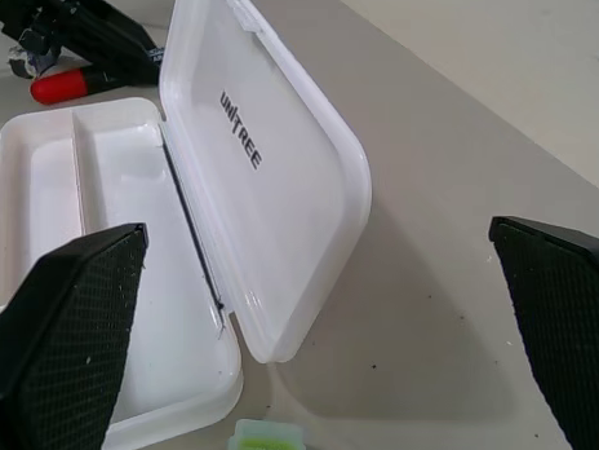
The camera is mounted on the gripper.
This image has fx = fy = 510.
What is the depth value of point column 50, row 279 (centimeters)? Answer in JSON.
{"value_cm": 6.9}
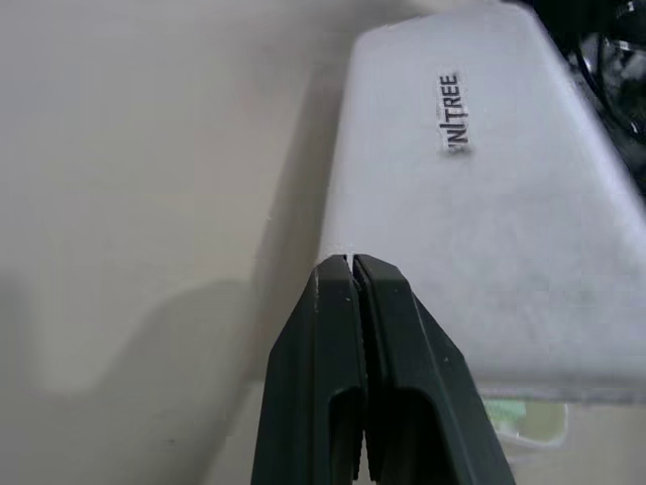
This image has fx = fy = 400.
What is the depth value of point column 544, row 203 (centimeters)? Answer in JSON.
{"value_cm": 10.6}
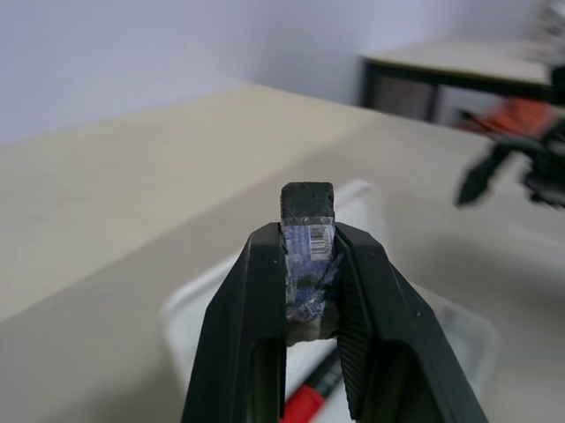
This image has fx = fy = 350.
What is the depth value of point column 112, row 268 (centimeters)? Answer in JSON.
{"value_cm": 31.1}
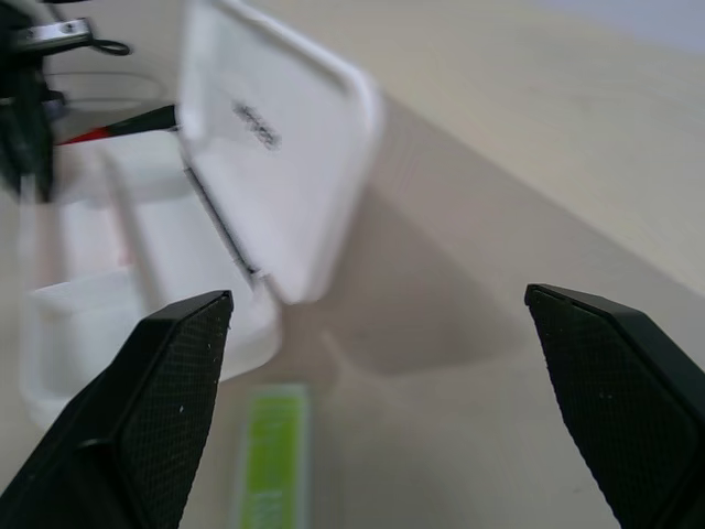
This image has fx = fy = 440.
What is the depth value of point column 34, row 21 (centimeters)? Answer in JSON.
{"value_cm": 25.0}
